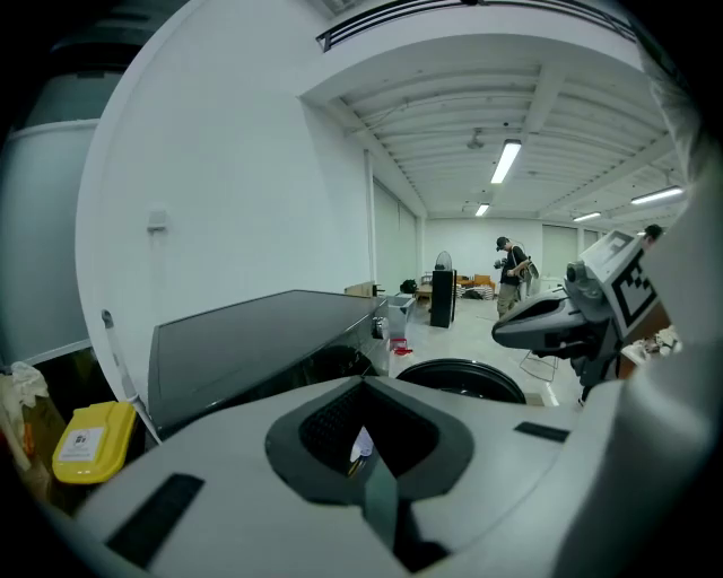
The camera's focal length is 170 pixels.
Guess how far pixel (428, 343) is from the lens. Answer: It's 2.45 metres away.
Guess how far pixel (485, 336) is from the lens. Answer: It's 2.47 metres away.
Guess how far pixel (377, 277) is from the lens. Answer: It's 2.78 metres away.
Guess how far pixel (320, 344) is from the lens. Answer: It's 0.28 metres away.
